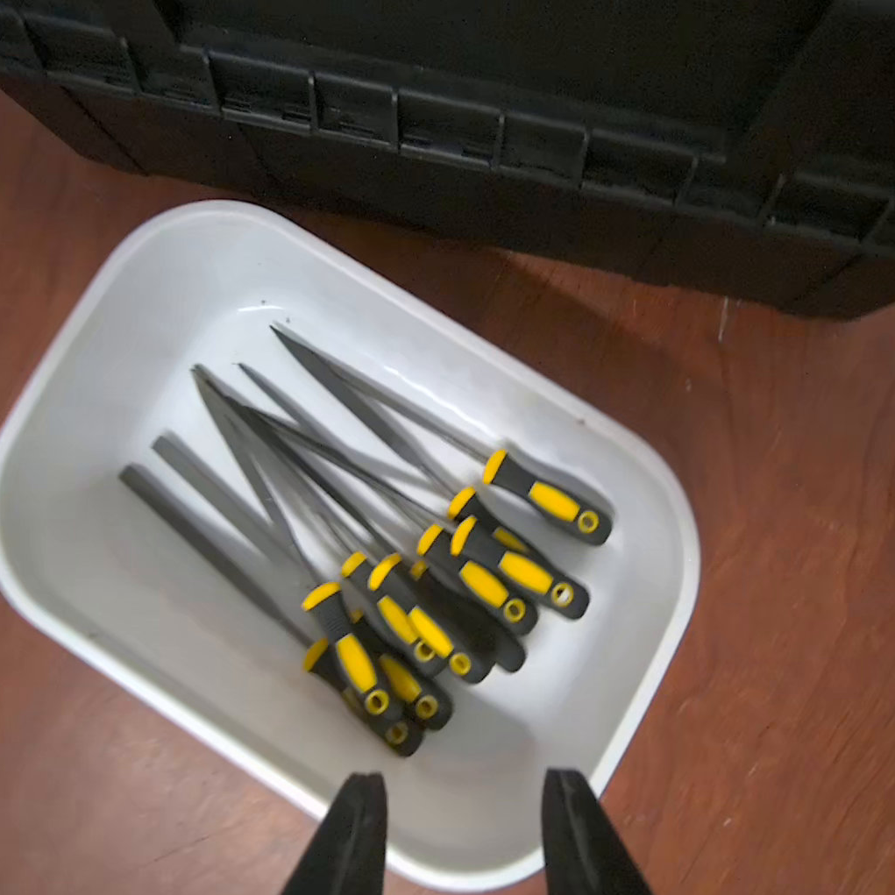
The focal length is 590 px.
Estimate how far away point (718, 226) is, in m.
0.194
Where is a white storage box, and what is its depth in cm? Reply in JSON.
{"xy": [218, 270], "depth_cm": 25.2}
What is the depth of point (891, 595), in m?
0.278
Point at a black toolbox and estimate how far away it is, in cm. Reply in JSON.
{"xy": [814, 135], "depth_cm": 14.4}
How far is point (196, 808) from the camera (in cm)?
26.5
